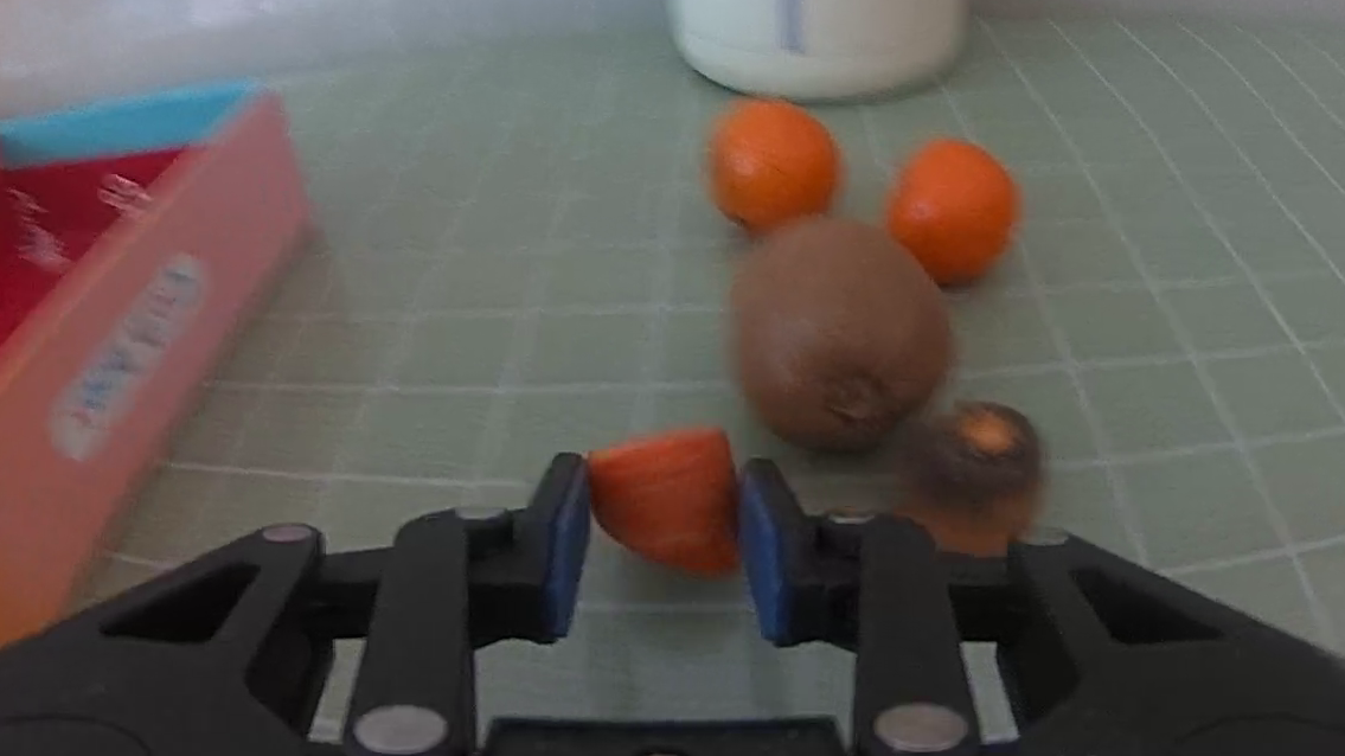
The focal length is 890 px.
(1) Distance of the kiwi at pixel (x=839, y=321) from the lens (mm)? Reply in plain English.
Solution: The estimated depth of the kiwi at pixel (x=839, y=321) from the camera is 179 millimetres.
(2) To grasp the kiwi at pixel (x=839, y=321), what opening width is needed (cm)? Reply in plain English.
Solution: The kiwi at pixel (x=839, y=321) is approximately 4.8 centimetres in width.
